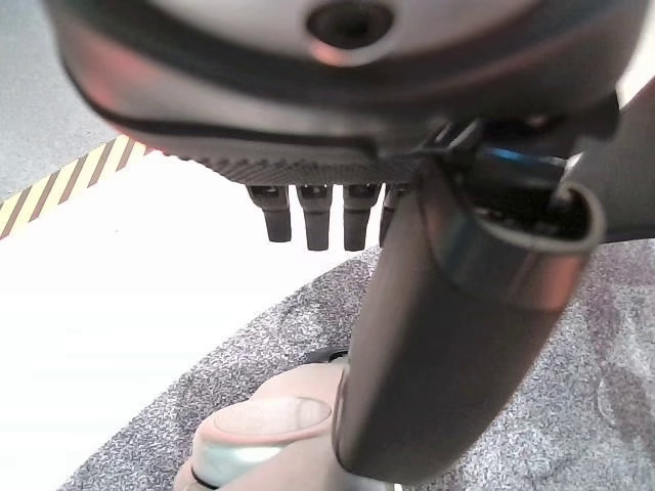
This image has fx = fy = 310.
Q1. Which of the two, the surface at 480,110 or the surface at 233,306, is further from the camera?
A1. The surface at 233,306.

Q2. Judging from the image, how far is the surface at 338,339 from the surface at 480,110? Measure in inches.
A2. Around 17.5 in.

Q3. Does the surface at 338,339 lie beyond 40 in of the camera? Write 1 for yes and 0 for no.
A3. 0

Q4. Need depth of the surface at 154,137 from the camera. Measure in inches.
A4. Around 2.5 in.

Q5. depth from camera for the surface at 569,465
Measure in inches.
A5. Around 16.3 in.

